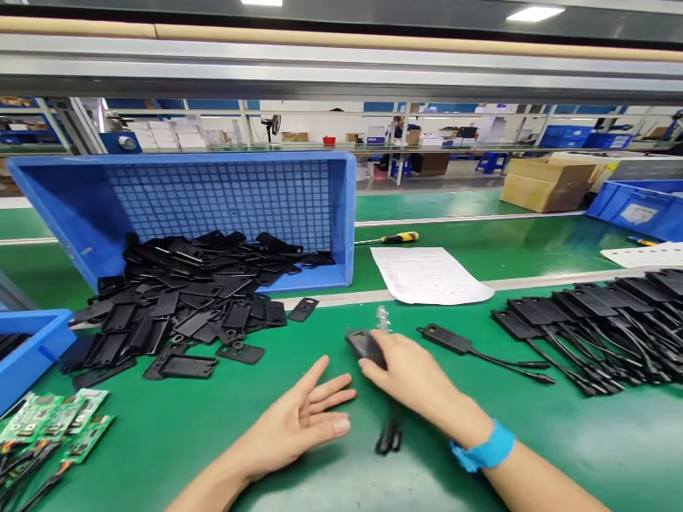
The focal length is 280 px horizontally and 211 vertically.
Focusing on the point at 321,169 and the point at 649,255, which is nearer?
the point at 321,169

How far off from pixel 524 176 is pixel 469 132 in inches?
186.83

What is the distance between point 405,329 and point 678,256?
881 mm

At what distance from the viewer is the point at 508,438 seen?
271 millimetres

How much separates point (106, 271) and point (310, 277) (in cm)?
38.5

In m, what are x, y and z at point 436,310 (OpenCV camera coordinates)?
(0.178, 0.134, 0.526)

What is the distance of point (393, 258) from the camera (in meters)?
0.734

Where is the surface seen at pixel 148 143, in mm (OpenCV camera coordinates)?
(-2201, -1714, 3042)

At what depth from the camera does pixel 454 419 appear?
278 millimetres

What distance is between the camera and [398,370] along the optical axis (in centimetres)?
31.8

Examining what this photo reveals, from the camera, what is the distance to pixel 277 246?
0.682 m

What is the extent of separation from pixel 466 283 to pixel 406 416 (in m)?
0.371

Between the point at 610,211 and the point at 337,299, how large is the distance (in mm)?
1159

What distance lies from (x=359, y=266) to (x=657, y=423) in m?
0.533

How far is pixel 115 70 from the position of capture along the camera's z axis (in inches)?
10.98

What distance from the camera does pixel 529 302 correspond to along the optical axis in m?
0.526

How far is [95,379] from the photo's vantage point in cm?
38.8

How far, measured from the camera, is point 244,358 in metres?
0.424

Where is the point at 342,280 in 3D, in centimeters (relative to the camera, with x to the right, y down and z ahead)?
(0.3, 6.7, 59.7)
